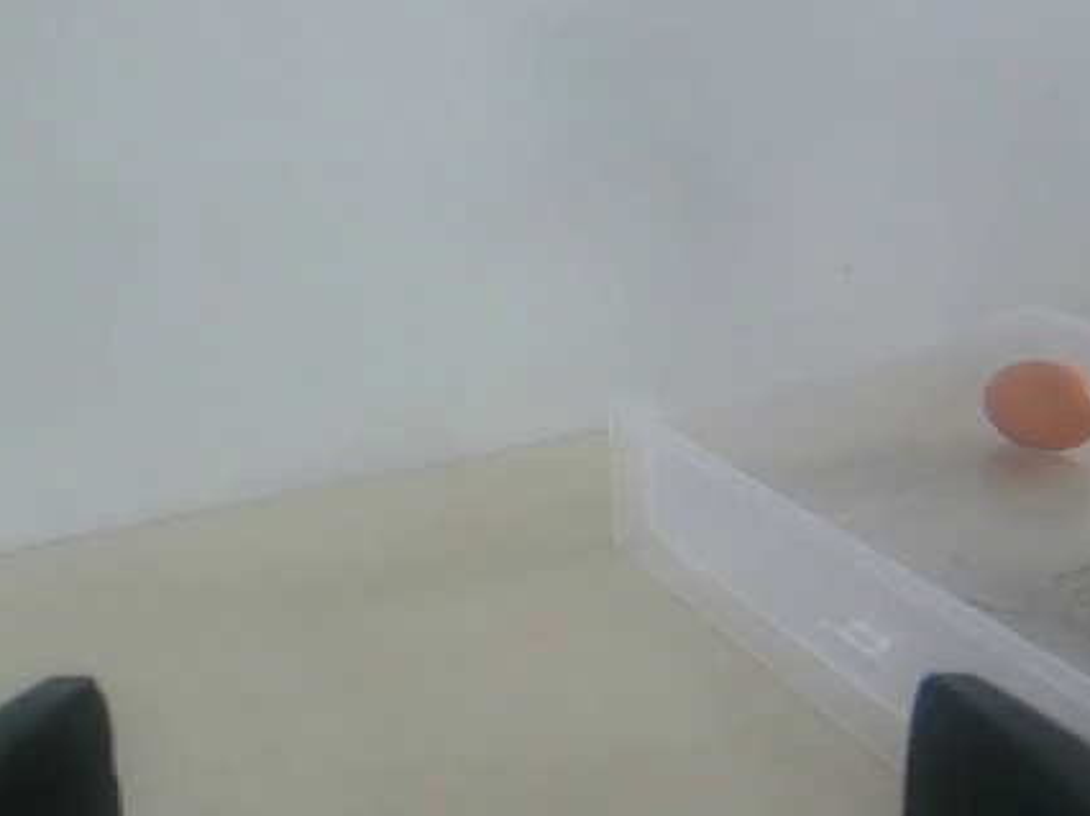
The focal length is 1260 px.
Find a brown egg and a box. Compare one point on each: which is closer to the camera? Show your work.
Brown egg: at (1042, 402), depth: about 58.4 cm
Box: at (768, 530), depth: about 46.9 cm
Comparison: 46.9 < 58.4
Answer: box
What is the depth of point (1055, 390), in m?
0.581
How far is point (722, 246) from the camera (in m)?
0.677
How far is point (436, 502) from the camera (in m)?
0.656
